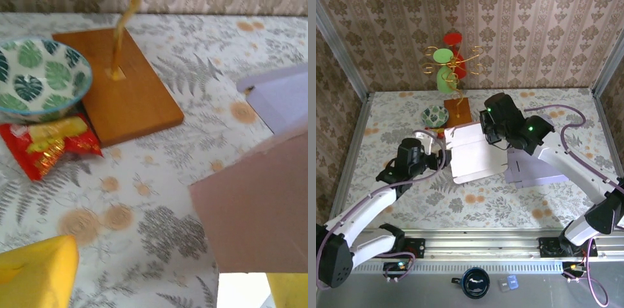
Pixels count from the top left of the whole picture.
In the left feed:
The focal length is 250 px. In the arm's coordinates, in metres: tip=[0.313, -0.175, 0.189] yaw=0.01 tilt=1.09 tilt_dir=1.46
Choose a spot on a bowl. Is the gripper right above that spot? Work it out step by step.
Bowl: pixel (29, 75)
Going straight down, the gripper lands at: (130, 297)
Gap right in the picture ≈ -0.151 m
Gap up in the picture ≈ 0.247 m
Picture right, in the arm's axes = (cos(yaw), sin(yaw)) = (cos(0.01), sin(0.01)) = (1.000, 0.010)
Picture up, in the arm's axes = (-sin(yaw), cos(yaw)) = (-0.010, 1.000)
Move = gap right · picture right + gap up · picture up = -0.151 · (1.000, 0.010) + 0.247 · (-0.010, 1.000) = (-0.153, 0.245) m
Target = tip + move = (0.313, -0.175) + (-0.153, 0.245) = (0.160, 0.070) m
Distance to move = √((-0.153)² + 0.245²) = 0.289 m
Lined up (within 0.02 m)? 0.289 ≥ 0.02, so no
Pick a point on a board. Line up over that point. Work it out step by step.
Board: pixel (127, 90)
Going straight down, the gripper lands at: (130, 297)
Gap right in the picture ≈ -0.025 m
Gap up in the picture ≈ 0.247 m
Picture right, in the arm's axes = (cos(yaw), sin(yaw)) = (cos(0.01), sin(0.01)) = (1.000, 0.010)
Picture up, in the arm's axes = (-sin(yaw), cos(yaw)) = (-0.010, 1.000)
Move = gap right · picture right + gap up · picture up = -0.025 · (1.000, 0.010) + 0.247 · (-0.010, 1.000) = (-0.027, 0.247) m
Target = tip + move = (0.313, -0.175) + (-0.027, 0.247) = (0.286, 0.072) m
Distance to move = √((-0.027)² + 0.247²) = 0.248 m
Lined up before the move (within 0.02 m)? 0.248 ≥ 0.02, so no
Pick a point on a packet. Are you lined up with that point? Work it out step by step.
Packet: pixel (50, 142)
Going straight down, the gripper lands at: (130, 297)
Gap right in the picture ≈ -0.095 m
Gap up in the picture ≈ 0.134 m
Picture right, in the arm's axes = (cos(yaw), sin(yaw)) = (cos(0.01), sin(0.01)) = (1.000, 0.010)
Picture up, in the arm's axes = (-sin(yaw), cos(yaw)) = (-0.010, 1.000)
Move = gap right · picture right + gap up · picture up = -0.095 · (1.000, 0.010) + 0.134 · (-0.010, 1.000) = (-0.096, 0.133) m
Target = tip + move = (0.313, -0.175) + (-0.096, 0.133) = (0.217, -0.042) m
Distance to move = √((-0.096)² + 0.133²) = 0.164 m
Lined up (within 0.02 m)? 0.164 ≥ 0.02, so no
